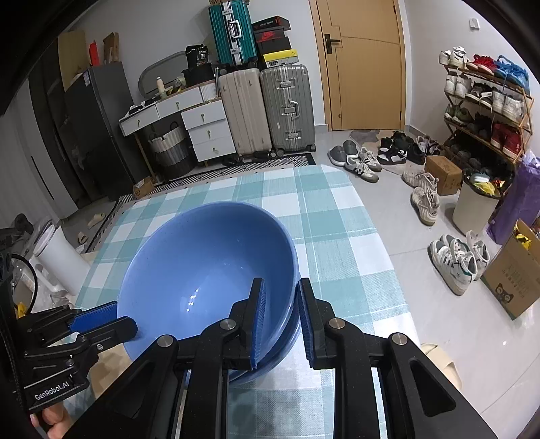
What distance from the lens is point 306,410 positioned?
179 millimetres

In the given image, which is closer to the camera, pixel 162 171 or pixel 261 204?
pixel 261 204

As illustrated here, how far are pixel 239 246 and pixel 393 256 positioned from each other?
0.88 m

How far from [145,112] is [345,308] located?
6.566ft

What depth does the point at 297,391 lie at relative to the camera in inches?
7.83

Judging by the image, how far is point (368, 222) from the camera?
0.38m

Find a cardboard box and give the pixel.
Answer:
(516,277)

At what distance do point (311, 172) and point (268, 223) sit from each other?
1.355 ft

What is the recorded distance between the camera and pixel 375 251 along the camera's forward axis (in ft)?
1.08

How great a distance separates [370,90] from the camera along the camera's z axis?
1686 mm

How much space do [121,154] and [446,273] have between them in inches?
103.82

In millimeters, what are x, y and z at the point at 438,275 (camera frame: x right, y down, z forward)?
(729, 194, 728)

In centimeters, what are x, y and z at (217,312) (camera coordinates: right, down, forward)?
(-5.9, 7.5, 18.1)

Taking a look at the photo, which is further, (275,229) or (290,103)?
(290,103)

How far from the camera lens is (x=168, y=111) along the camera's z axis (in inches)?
53.10

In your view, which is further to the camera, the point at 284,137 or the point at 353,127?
the point at 353,127

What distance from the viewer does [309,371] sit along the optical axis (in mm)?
215

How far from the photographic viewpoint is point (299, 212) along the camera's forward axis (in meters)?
0.43
